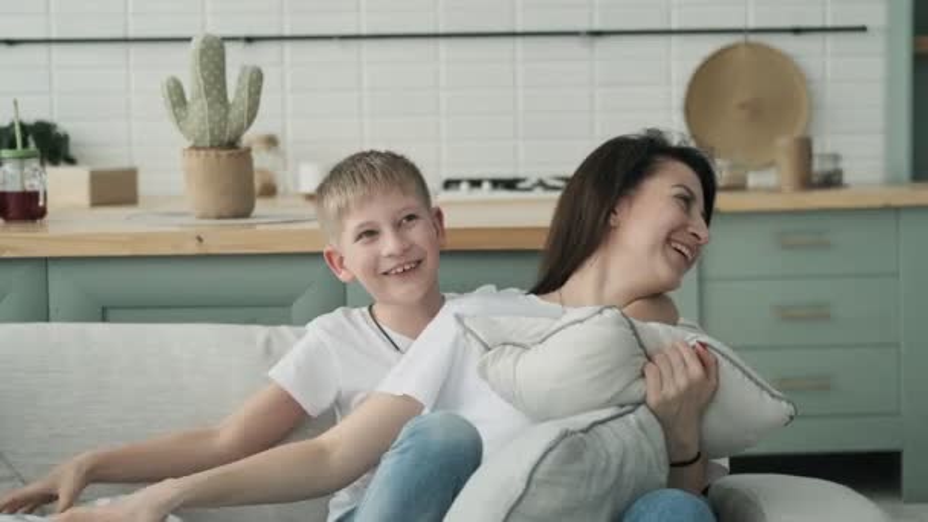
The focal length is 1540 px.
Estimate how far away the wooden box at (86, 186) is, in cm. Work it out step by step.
Edges: (47, 187), (138, 185)
Actual size ≈ 23.9 cm
Size in pixels = √((138 − 47)² + (187 − 185)²) = 91 px
Depth = focal length × actual size ÷ size in pixels = 1540 × 23.9 ÷ 91 = 404.5 cm
